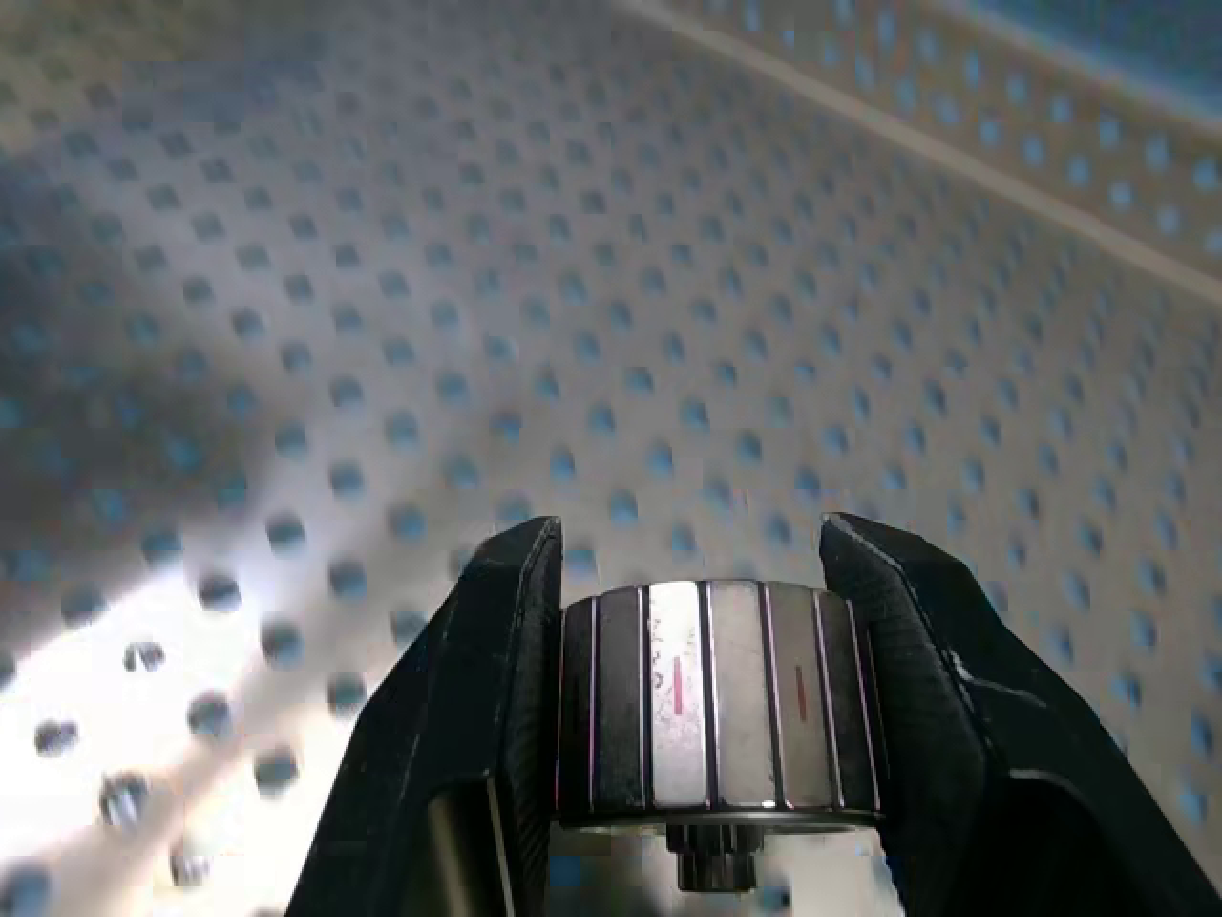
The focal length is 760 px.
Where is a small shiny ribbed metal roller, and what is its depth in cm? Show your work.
Pixel: (718, 711)
Edge pixels: (560, 735), (881, 735)
Size in pixels = 881 − 560 = 321 px
Actual size ≈ 3.2 cm
Depth = focal length × actual size ÷ size in pixels = 760 × 3.2 ÷ 321 = 7.6 cm
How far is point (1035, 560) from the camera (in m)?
0.166
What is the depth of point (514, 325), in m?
0.178
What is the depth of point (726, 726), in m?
0.070
